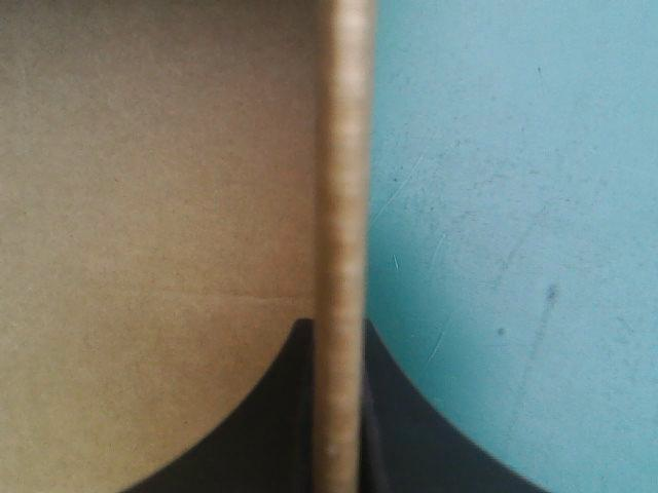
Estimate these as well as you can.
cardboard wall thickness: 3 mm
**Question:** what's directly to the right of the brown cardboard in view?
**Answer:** a teal-blue surface

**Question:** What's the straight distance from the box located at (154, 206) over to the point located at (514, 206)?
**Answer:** 0.241 m

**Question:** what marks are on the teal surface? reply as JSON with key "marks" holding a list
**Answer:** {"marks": ["scratches", "dark spots", "dark smudges"]}

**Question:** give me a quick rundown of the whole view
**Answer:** Close-up with plain brown cardboard on the left and a worn teal-blue surface on the right. A blurry tan cardboard edge runs vertically between them. A dark shape, possibly part of the gripper or its shadow, sits at the bottom.

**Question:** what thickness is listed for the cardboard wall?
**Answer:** 3 mm

